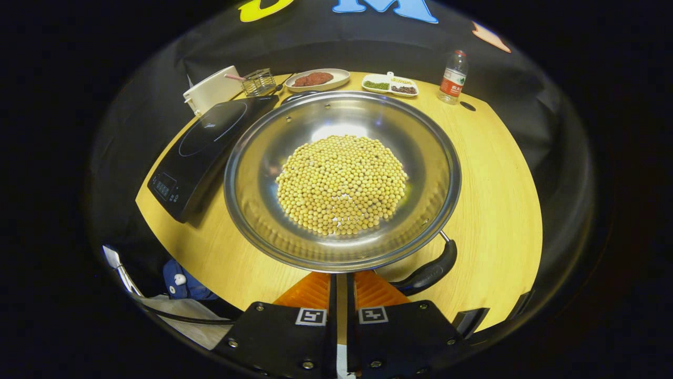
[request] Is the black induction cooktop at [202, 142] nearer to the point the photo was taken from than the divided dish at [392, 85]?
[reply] Yes
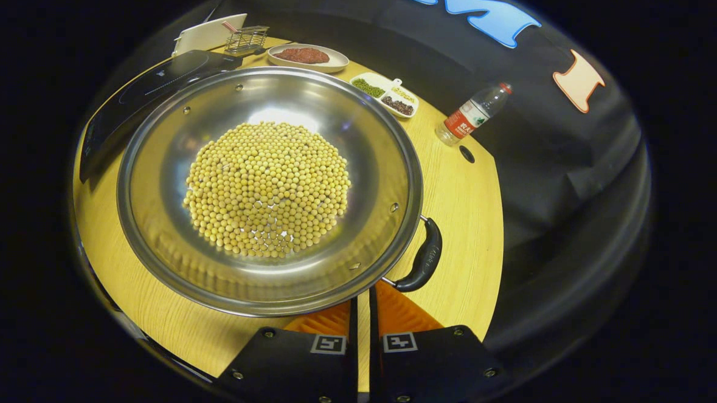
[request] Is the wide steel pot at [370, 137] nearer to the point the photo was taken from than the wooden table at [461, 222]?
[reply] Yes
